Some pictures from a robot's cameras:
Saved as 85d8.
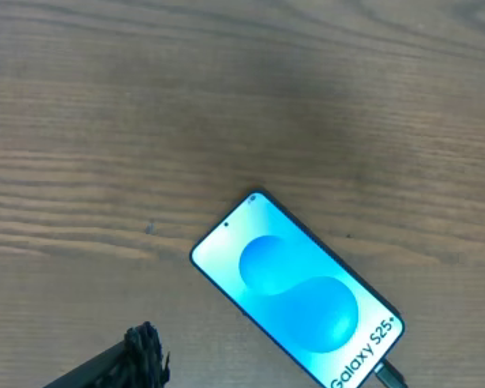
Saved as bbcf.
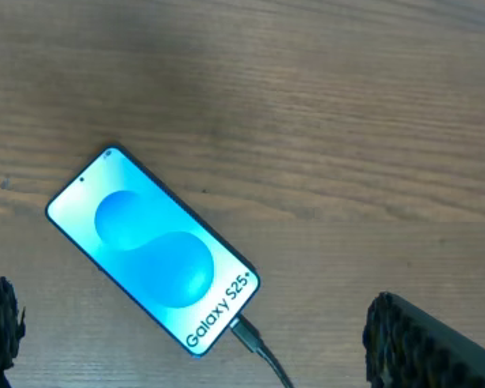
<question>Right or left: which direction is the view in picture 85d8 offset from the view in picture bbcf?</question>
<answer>left</answer>
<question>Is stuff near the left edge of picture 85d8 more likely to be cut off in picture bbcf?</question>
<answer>yes</answer>
